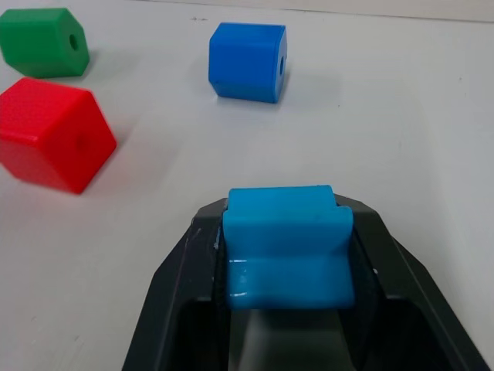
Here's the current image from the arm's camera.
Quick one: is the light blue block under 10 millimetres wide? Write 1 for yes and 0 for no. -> 0
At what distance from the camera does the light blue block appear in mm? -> 69 millimetres
